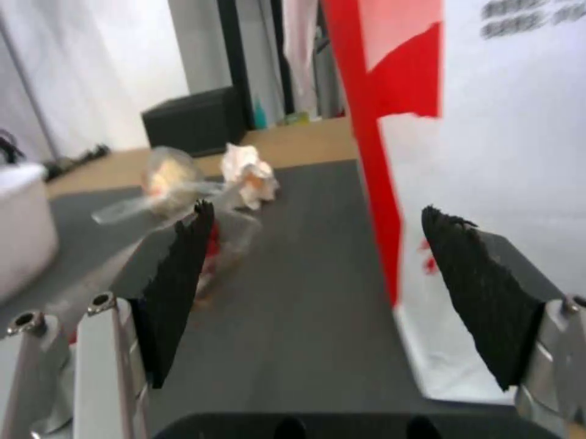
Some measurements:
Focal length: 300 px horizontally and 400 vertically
depth of point x=169, y=288
Report lengths in cm. A rough figure will do.
9cm.
Need the farther of point x=20, y=139 and point x=394, y=142 from the camera.
Point x=20, y=139.
Which one is more distant from the lens: point x=393, y=326 or point x=508, y=316?
Point x=393, y=326.
